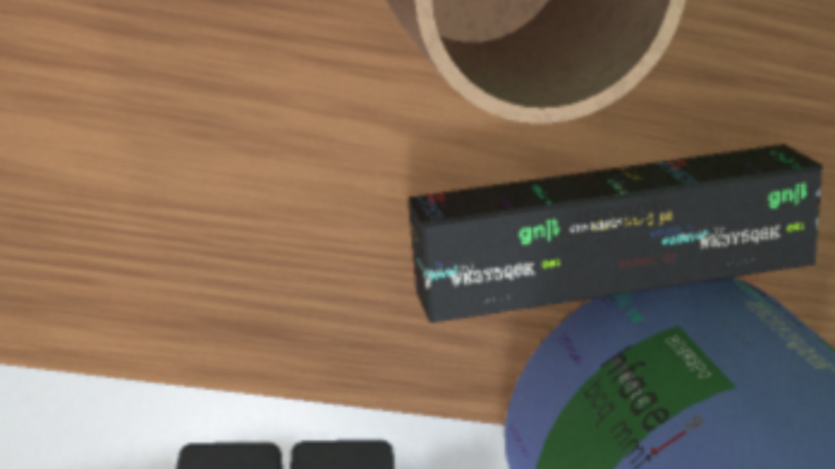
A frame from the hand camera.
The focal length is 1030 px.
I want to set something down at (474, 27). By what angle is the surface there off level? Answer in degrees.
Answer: 2°
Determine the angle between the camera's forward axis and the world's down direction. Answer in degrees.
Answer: 24°
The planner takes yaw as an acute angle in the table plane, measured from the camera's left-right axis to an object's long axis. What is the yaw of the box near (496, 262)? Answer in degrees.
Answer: 5°
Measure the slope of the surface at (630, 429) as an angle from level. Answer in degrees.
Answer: 90°
